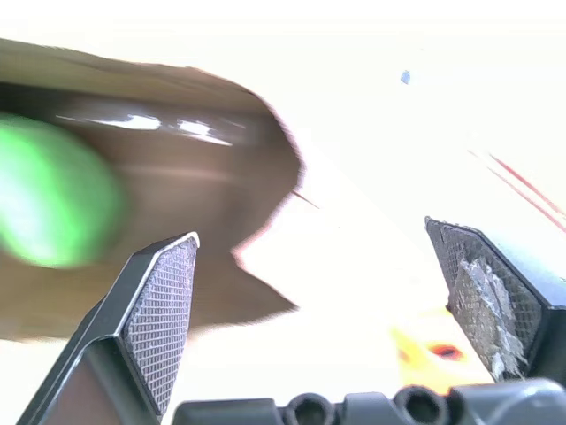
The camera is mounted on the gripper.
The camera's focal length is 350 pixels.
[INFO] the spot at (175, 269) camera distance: 8.7 centimeters
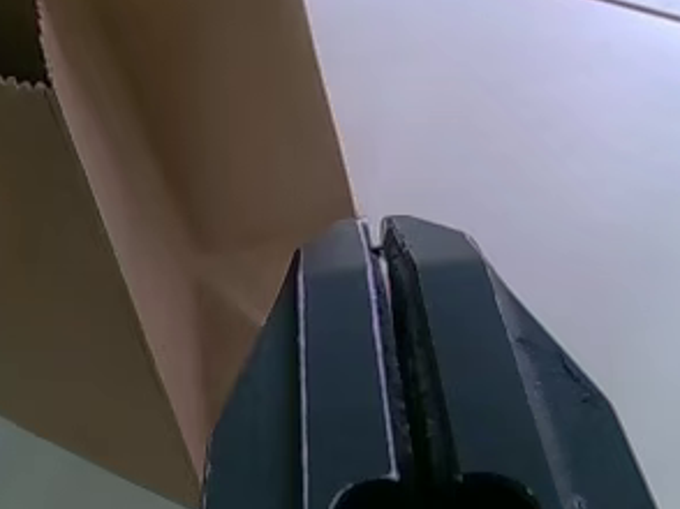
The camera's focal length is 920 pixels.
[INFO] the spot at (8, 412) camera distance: 24.8 centimeters
